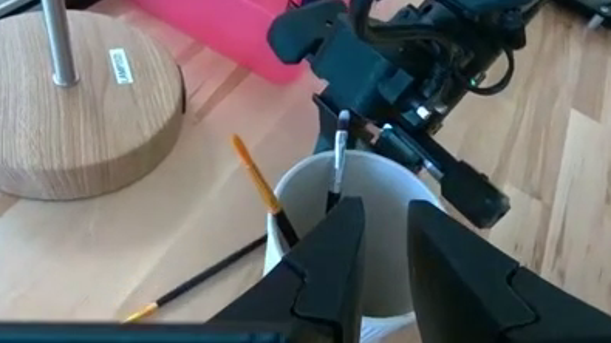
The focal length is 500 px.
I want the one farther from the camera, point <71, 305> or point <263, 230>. point <263, 230>
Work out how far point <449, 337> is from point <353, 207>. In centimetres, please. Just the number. 3.2
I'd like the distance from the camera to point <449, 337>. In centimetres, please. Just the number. 7.7
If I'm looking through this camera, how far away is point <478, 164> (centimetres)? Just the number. 40.6
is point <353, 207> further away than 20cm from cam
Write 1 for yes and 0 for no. 0
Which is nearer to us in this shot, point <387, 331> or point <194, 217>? point <387, 331>
